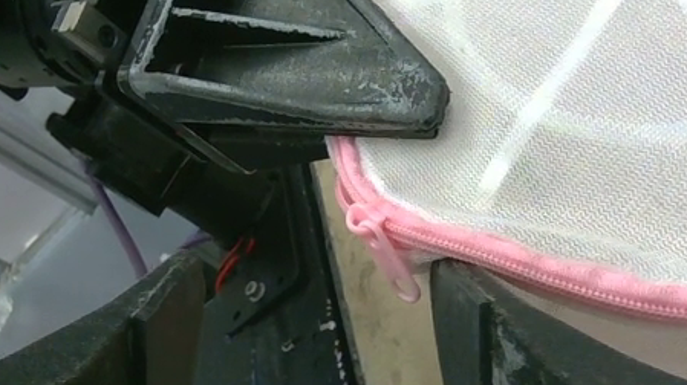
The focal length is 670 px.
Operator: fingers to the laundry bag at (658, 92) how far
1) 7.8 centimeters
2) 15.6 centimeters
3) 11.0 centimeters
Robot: 1
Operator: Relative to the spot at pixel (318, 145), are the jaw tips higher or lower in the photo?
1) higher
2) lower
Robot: 2
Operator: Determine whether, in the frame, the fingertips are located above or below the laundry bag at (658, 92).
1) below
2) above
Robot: 1
